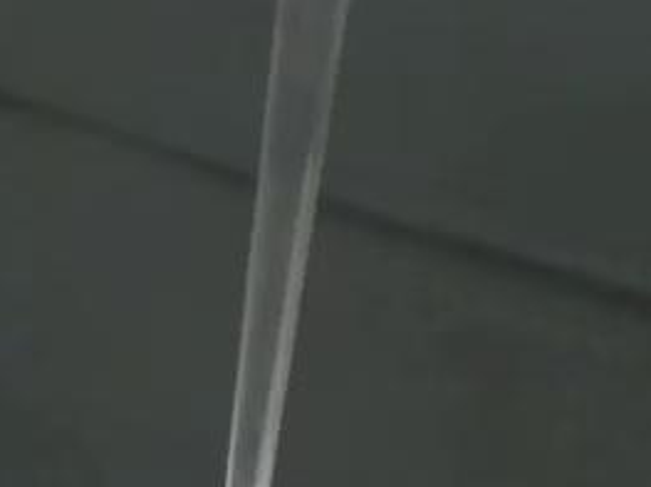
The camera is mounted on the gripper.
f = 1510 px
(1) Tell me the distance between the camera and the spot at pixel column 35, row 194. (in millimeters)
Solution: Roughly 632 millimeters from the viewpoint.
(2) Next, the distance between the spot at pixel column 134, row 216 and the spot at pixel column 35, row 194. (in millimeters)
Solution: Just about 44 millimeters.
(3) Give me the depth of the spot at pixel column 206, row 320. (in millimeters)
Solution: I'd say 590 millimeters.
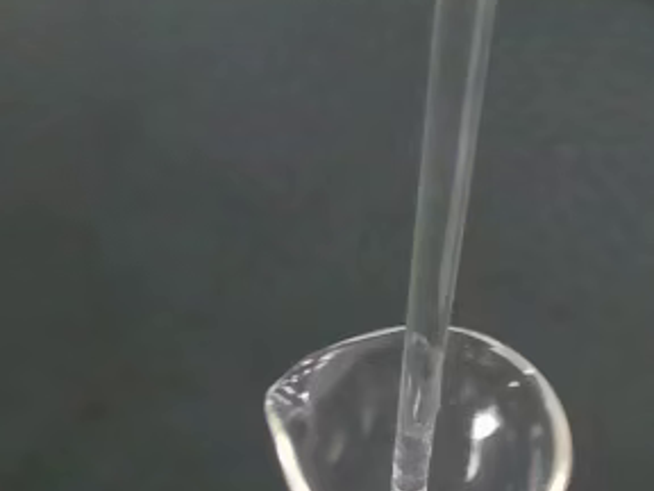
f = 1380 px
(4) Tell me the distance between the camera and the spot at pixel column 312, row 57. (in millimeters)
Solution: Roughly 561 millimeters from the viewpoint.
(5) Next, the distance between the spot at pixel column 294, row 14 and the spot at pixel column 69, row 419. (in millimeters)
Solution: Just about 210 millimeters.
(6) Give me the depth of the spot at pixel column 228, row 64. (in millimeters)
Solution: I'd say 560 millimeters.
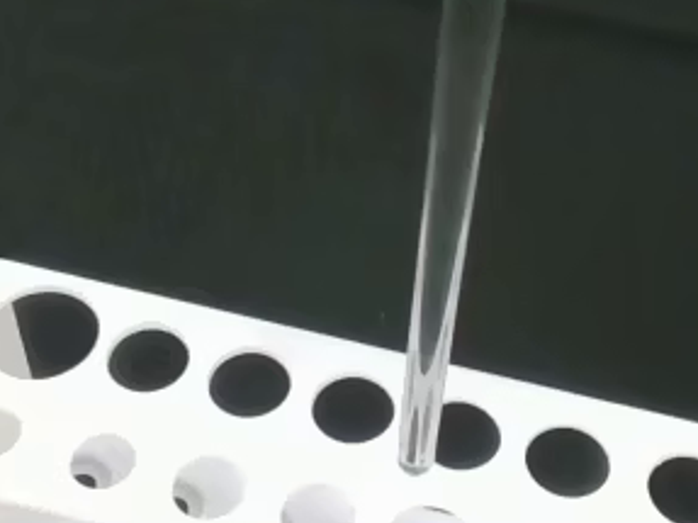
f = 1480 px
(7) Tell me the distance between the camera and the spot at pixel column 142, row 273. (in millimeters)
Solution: Roughly 537 millimeters from the viewpoint.
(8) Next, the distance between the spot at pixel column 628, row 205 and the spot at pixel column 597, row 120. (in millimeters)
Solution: Just about 45 millimeters.
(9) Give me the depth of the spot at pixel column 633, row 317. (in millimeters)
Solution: I'd say 529 millimeters.
